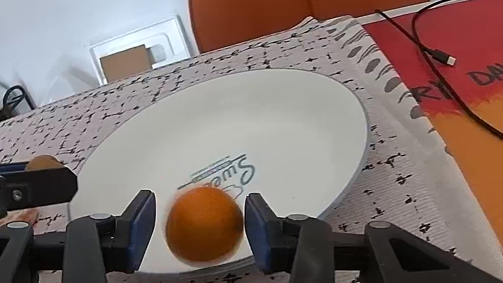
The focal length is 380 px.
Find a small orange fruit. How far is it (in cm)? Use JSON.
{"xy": [206, 222], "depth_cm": 12.7}
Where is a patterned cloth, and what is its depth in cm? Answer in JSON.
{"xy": [409, 185], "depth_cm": 19.8}
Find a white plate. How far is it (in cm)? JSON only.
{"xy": [285, 134], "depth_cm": 27.5}
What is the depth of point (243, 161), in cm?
27.5
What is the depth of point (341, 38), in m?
0.393
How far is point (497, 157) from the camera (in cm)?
19.1
